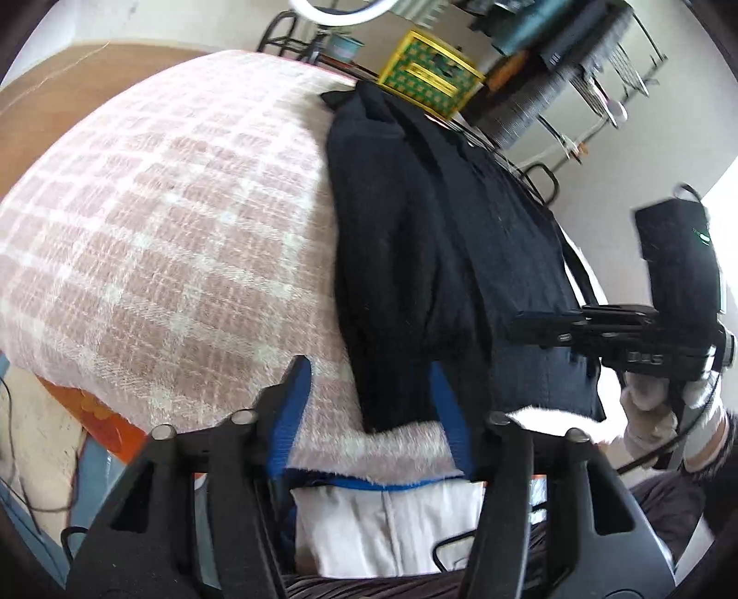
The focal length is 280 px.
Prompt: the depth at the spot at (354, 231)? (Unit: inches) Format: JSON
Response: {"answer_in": 8.1}

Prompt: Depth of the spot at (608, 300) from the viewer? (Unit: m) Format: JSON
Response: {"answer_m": 1.044}

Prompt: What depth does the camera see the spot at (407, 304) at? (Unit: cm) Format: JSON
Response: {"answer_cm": 19.1}

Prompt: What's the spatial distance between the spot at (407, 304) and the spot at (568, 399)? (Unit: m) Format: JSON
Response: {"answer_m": 0.222}

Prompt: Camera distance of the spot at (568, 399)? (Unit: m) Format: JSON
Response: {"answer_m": 0.234}

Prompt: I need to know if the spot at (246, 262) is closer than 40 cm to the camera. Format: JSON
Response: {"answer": true}

